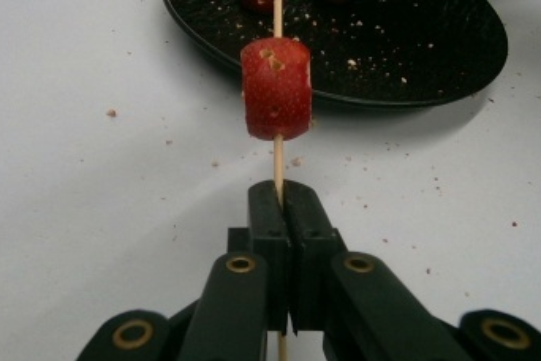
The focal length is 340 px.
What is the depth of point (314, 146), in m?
0.165
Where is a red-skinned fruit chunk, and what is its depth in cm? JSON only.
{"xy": [276, 57], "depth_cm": 8.4}
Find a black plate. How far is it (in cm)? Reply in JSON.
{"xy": [408, 53], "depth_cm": 20.0}
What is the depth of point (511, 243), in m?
0.145
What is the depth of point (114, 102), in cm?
16.7
